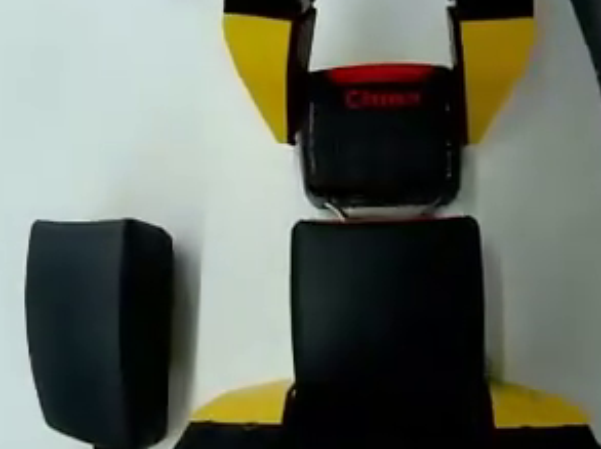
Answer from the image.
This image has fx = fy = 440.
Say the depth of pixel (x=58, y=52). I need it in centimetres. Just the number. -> 19.7
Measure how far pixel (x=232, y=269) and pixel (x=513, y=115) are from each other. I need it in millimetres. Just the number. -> 113
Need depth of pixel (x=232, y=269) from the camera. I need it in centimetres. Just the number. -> 14.7
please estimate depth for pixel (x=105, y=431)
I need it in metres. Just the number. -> 0.118
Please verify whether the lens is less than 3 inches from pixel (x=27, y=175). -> No
